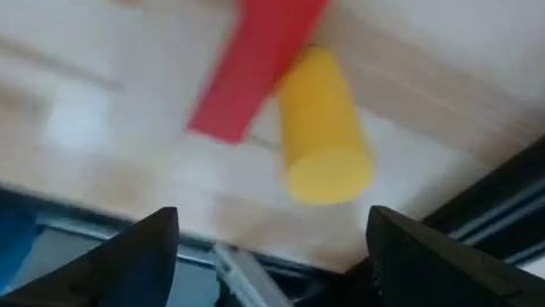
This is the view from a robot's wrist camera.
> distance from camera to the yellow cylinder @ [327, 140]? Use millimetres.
Roughly 128mm.
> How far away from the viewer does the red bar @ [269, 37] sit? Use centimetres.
The depth is 14.3cm.
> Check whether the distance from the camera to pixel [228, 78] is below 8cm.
no
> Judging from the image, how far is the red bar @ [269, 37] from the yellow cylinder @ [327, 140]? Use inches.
I get 1.8in.
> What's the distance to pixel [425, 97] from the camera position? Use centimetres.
Around 18.5cm.
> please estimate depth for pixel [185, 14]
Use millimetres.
Depth: 146mm.
